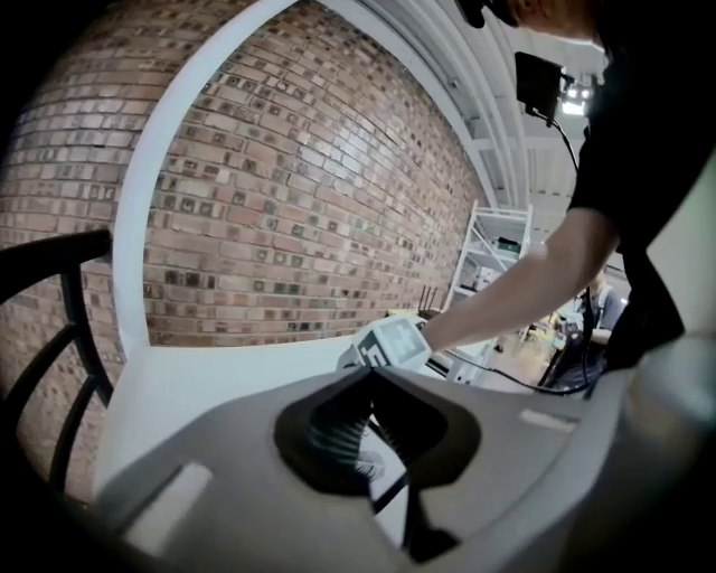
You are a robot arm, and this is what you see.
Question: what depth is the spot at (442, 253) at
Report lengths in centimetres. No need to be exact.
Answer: The camera is 140 cm from the spot at (442, 253).

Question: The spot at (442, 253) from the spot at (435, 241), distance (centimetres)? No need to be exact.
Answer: Looks like 19 cm.

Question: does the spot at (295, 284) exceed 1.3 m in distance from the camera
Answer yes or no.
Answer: No

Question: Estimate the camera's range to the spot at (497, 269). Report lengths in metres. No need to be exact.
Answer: Close to 1.78 m.

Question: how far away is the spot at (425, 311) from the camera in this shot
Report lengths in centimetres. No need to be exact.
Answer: Approximately 120 cm.

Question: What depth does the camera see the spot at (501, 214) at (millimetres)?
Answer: About 1333 mm.

